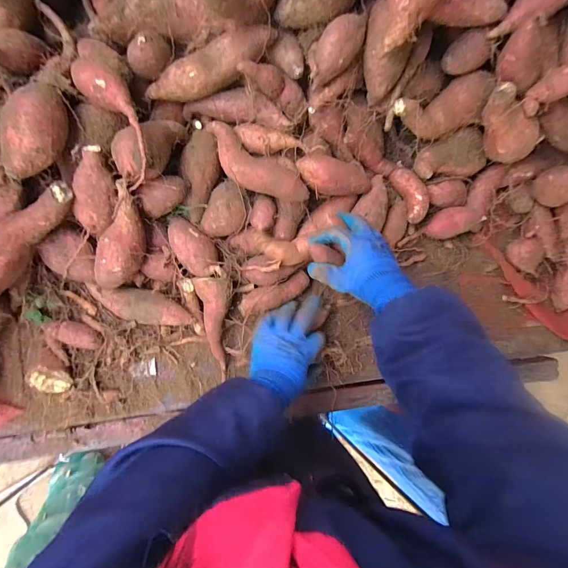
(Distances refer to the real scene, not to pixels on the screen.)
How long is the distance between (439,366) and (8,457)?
643 mm

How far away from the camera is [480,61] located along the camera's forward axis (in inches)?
19.06

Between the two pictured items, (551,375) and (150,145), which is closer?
(150,145)

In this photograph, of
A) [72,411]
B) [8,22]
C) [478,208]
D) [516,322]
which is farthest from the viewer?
[516,322]

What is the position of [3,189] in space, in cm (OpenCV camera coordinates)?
(-35.5, -12.0, 42.6)

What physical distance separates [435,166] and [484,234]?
160 mm

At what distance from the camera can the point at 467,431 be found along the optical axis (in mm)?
306

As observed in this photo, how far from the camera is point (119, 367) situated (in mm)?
509

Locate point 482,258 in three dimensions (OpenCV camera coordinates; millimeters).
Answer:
(356, -46, 614)

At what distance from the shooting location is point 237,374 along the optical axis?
1.793 ft

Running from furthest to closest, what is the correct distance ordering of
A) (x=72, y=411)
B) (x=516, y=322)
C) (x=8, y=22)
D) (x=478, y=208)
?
(x=516, y=322)
(x=478, y=208)
(x=72, y=411)
(x=8, y=22)

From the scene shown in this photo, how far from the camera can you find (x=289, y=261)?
0.497 metres

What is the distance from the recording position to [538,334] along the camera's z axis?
2.173 feet

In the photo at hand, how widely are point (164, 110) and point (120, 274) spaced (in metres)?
0.243

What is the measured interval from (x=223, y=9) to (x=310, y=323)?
15.89 inches

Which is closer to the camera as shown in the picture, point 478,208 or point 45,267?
point 45,267

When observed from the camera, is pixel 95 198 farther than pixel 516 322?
No

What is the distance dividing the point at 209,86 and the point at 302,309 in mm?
340

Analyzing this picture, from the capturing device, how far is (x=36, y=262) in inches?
18.42

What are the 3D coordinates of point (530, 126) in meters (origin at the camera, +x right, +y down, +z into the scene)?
(0.355, -0.227, 0.494)

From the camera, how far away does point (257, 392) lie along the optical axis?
40.2cm

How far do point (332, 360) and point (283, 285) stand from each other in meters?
0.149

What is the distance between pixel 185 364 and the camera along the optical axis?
532 mm
